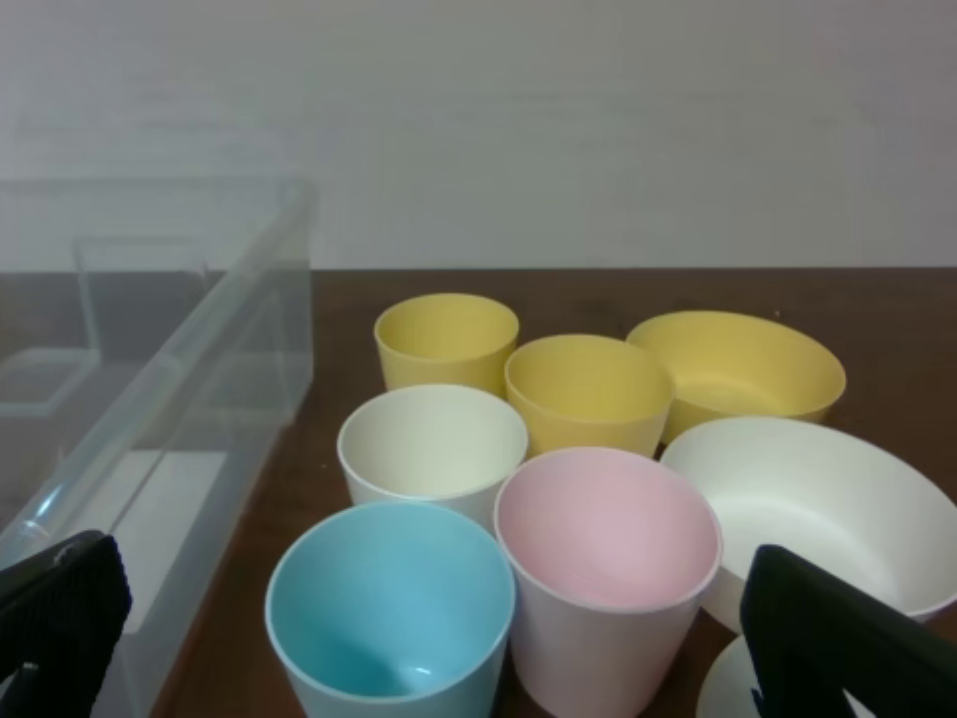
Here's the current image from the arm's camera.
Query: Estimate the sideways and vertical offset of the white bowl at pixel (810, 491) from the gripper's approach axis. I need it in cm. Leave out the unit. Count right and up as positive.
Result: (19.2, -12.5)
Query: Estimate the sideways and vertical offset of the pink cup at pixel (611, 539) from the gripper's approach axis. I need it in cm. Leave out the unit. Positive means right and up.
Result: (7.4, -10.4)
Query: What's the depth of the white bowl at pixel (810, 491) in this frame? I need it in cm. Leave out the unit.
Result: 32.2
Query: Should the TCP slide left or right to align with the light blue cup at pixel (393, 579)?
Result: left
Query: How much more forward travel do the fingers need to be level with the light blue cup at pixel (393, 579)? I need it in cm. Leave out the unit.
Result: 11.5
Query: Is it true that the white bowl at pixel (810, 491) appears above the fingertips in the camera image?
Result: yes
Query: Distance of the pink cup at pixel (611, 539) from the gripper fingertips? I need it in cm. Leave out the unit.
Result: 18.6
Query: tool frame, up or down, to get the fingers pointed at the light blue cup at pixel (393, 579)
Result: down
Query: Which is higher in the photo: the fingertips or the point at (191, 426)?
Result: the point at (191, 426)
